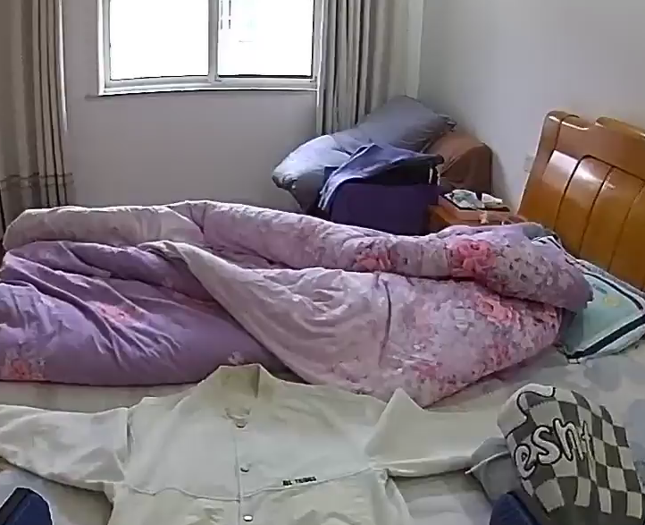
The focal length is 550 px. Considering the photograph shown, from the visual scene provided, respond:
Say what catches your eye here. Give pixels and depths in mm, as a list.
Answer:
- checked knit garment (584, 471): 796 mm
- rumpled purple floral quilt (272, 292): 1296 mm
- white button-front jacket (263, 516): 829 mm
- pillow (620, 310): 1478 mm

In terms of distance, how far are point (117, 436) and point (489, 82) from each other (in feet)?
8.369

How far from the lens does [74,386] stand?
111.8cm

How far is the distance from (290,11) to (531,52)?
5.690 feet

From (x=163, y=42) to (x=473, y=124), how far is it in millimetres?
2008

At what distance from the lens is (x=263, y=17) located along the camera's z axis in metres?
3.385

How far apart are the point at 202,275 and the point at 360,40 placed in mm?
2542

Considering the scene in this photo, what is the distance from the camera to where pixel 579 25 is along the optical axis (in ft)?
6.440

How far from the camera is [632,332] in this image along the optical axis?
1439mm

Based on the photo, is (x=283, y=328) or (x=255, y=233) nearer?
(x=283, y=328)

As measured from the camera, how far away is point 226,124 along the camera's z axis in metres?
3.432

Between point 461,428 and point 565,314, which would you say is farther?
point 565,314

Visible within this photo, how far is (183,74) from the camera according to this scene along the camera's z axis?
3412mm

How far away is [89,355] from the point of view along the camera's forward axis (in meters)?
1.138

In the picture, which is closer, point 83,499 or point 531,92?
point 83,499

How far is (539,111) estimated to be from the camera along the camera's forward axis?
7.666ft

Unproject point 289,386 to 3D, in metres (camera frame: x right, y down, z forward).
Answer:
(-0.070, 0.271, 1.175)

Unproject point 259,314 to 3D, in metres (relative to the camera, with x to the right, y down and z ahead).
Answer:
(-0.147, 0.120, 1.273)
